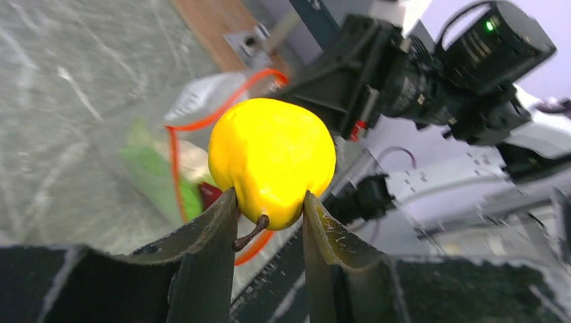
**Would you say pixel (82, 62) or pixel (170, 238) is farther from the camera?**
Pixel (82, 62).

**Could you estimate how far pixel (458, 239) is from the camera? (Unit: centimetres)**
About 84.1 centimeters.

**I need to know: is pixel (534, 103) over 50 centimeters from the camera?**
No.

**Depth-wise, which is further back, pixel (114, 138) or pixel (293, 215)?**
Pixel (114, 138).

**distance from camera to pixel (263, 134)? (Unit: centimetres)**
About 14.7 centimeters.

